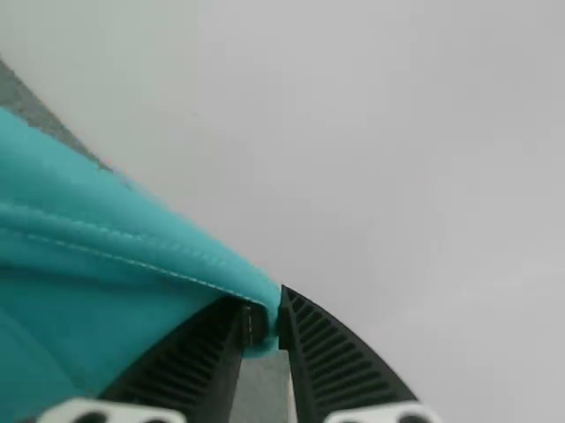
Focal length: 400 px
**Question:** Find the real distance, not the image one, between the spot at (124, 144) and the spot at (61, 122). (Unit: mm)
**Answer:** Around 64 millimeters

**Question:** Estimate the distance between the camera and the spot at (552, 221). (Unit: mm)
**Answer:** Around 480 millimeters

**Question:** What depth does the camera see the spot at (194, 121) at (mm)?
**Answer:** Around 439 millimeters

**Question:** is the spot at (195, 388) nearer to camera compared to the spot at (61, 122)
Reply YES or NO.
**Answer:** YES

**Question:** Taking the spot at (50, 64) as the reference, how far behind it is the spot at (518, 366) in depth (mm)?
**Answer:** Around 163 millimeters

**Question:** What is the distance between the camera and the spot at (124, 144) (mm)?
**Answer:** Around 451 millimeters

